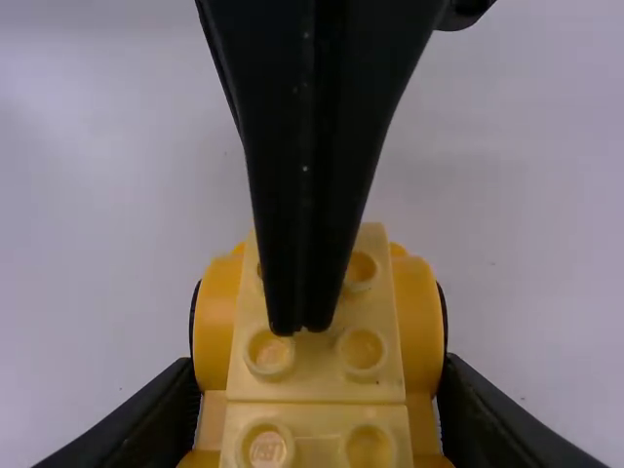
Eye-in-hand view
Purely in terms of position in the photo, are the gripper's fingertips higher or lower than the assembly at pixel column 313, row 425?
higher
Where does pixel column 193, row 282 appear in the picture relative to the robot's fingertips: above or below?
above
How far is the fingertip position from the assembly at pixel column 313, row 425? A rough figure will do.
3 centimetres
